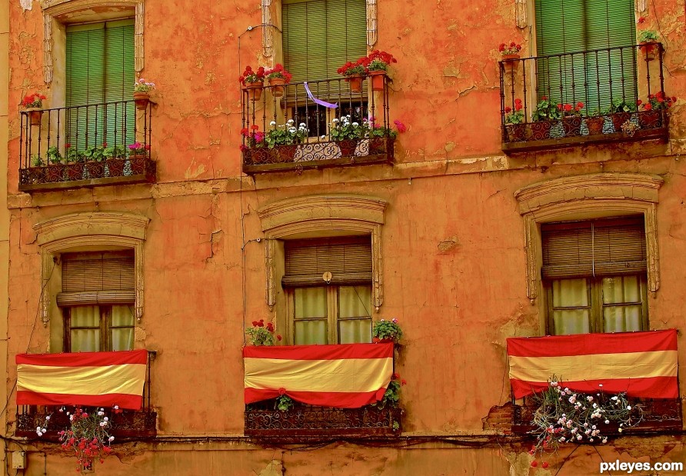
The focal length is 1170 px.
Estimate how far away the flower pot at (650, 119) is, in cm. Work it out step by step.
Endpoints: (638, 119), (662, 119)
Actual size ~ 25.5 cm
Apparent size = 662 - 638 = 24 px
Distance from the camera = focal length * actual size / apparent size = 1170 * 25.5 / 24 = 1243.1 cm
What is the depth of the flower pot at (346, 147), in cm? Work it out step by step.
Endpoints: (336, 144), (357, 144)
Actual size ~ 24.6 cm
Apparent size = 357 - 336 = 21 px
Distance from the camera = focal length * actual size / apparent size = 1170 * 24.6 / 21 = 1370.6 cm
